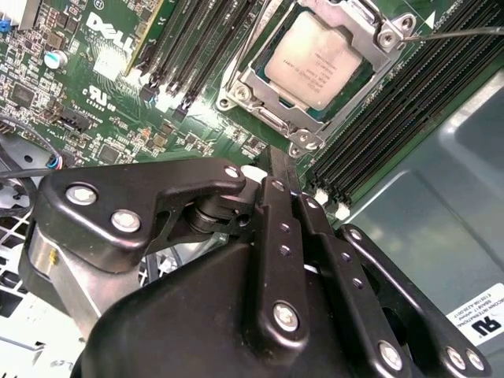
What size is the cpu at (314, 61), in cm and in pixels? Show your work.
Physical size ≈ 4.4 cm
Endpoints: (281, 40), (346, 83)
Size in the image = √((346 − 281)² + (83 − 40)²) = 78 px
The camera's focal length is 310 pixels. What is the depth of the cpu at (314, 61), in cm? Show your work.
Distance from the camera = focal length × physical size / size in the image = 310 × 4.4 / 78 = 17.5 cm
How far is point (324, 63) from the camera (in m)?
0.170
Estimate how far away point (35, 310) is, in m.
0.192
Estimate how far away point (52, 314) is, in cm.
17.0
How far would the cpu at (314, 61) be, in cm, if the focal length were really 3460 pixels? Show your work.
Distance from the camera = focal length × physical size / size in the image = 3460 × 4.4 / 78 = 195.2 cm
